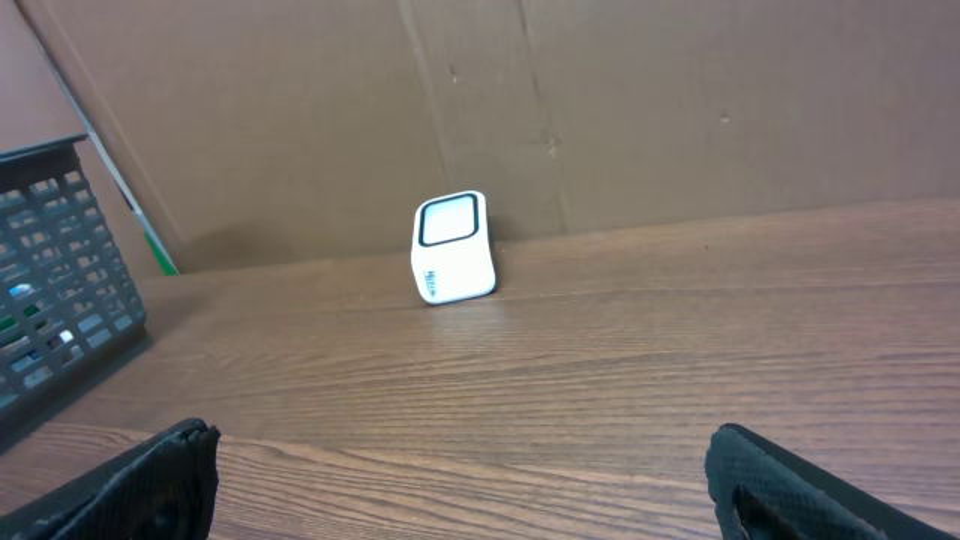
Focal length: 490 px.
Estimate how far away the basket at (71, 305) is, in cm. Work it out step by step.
True span ≈ 29.6 cm
Opposite edges: (72, 137), (72, 381)
Span in the image = 381 − 137 = 244 px
Depth = focal length × true span / span in the image = 490 × 29.6 / 244 = 59.4 cm
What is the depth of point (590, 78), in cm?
54.3
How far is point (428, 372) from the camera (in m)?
0.443
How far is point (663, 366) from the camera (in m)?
0.370
